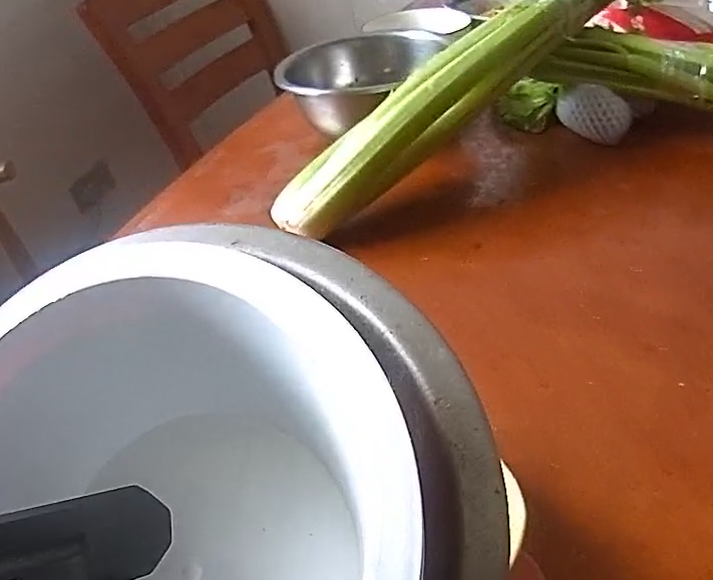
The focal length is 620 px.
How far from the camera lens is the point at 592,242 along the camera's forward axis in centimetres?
38.7

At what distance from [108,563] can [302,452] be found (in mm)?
46

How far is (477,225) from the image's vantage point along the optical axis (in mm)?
415

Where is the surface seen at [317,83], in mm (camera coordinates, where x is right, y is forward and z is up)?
(-33, 559, 195)

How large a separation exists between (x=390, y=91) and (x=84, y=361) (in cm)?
38.5

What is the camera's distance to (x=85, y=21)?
0.91m

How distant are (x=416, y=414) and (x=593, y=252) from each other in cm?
32.7

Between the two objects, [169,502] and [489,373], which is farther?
[489,373]

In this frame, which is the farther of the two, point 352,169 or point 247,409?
point 352,169

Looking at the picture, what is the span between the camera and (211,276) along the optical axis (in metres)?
0.10

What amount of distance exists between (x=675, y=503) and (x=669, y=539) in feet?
0.06

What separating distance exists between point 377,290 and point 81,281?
0.184ft

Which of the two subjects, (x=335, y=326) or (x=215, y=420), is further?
(x=215, y=420)

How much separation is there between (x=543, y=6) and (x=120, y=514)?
0.46m

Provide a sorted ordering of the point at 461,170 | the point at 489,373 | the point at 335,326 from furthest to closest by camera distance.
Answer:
the point at 461,170
the point at 489,373
the point at 335,326

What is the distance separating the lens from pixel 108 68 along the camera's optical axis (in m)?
1.23

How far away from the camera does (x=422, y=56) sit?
0.55 metres

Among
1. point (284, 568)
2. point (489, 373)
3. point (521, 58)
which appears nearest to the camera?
point (284, 568)

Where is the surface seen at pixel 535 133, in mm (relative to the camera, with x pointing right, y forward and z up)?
(153, 511, 140)

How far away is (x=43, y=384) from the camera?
11.8cm

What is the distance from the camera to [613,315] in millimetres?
334

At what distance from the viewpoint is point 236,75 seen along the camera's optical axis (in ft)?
3.91

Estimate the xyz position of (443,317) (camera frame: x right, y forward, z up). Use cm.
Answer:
(4.9, 35.2, -1.5)
